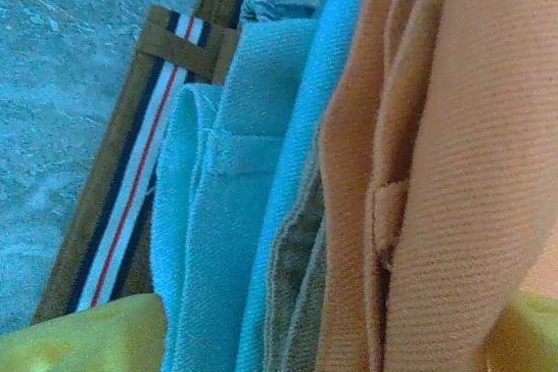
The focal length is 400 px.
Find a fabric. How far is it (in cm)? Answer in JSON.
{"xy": [217, 167], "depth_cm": 11.9}
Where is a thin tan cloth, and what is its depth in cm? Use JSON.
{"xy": [527, 70], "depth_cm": 6.5}
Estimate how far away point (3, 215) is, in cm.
18.3
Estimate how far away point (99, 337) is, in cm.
7.0
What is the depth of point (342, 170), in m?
0.094
